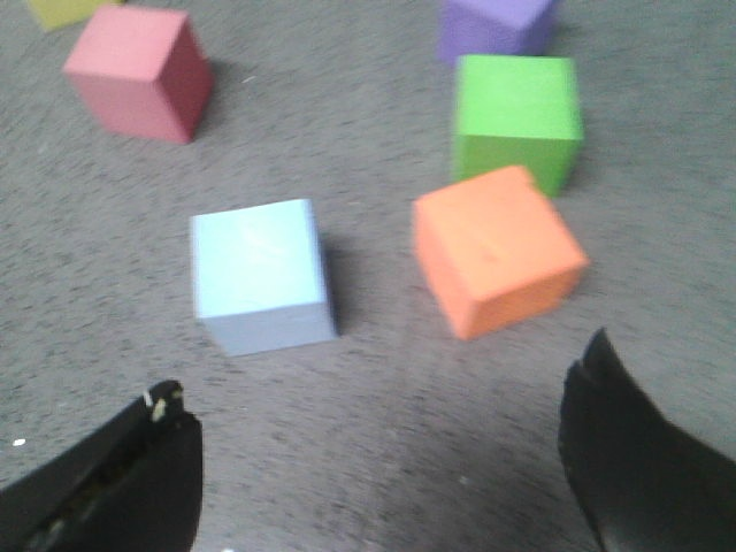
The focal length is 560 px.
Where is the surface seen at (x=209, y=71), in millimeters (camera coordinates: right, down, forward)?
(-113, -140, 417)

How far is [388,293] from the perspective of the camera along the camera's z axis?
1.095ft

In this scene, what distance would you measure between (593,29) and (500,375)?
0.919 ft

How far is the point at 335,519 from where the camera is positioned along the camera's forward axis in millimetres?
279

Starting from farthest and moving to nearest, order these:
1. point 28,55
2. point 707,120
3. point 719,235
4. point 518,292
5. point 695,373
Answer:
point 28,55 → point 707,120 → point 719,235 → point 695,373 → point 518,292

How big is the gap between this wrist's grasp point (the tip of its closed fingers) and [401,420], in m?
0.19

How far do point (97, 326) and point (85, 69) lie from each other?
0.499 ft

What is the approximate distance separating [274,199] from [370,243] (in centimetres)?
7.1

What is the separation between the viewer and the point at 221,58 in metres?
0.42

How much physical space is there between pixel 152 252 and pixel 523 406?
0.774 ft

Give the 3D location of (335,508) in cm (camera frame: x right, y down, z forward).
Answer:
(-1.4, 12.1, 28.1)

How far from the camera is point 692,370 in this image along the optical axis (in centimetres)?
30.8

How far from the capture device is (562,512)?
0.28m

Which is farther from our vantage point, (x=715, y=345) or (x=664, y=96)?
(x=664, y=96)

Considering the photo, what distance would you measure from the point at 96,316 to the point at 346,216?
0.16 meters

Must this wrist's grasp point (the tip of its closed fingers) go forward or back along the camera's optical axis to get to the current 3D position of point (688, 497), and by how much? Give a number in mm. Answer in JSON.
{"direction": "back", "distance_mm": 43}

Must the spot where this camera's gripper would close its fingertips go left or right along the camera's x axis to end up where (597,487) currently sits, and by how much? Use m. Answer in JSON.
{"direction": "right", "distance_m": 0.038}

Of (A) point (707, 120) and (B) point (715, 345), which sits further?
(A) point (707, 120)

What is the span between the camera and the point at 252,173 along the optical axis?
0.38 metres

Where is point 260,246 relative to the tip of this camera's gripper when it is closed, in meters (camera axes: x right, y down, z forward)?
(-0.055, -0.040, 0.168)

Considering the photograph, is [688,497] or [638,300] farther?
[638,300]

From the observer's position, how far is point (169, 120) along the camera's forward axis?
0.36 m

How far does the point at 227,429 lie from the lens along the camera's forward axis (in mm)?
301

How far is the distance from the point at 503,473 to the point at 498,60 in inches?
9.01

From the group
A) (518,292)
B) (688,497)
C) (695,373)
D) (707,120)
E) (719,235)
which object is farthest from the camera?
(707,120)

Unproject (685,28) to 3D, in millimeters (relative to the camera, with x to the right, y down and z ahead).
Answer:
(239, -174, 425)

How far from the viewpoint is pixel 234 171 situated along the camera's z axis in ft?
1.24
